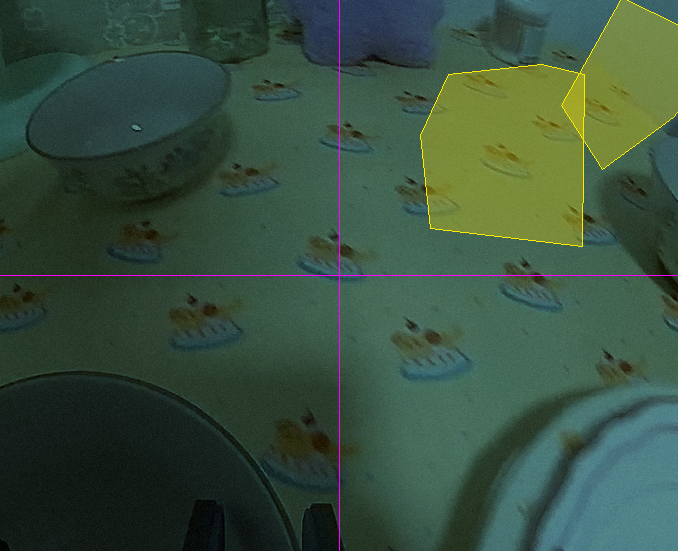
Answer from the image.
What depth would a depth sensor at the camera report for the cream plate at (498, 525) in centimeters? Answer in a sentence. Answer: The camera is 16.6 centimeters from the cream plate at (498, 525).
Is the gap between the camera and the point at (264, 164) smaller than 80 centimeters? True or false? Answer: True
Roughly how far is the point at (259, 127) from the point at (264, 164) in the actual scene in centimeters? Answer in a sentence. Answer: My estimate is 4.6 centimeters.
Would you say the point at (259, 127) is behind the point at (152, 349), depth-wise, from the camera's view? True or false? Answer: True
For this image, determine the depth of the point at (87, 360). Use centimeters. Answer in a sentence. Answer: It's about 24.5 centimeters away.
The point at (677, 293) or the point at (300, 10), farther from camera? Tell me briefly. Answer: Farther: the point at (300, 10)
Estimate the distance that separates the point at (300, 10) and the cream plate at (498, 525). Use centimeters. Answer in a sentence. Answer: It's about 41.6 centimeters.
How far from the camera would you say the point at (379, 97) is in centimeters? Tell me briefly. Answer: 41.4 centimeters or so.
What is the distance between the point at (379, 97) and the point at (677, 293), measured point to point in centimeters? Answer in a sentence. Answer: It's about 26.7 centimeters.
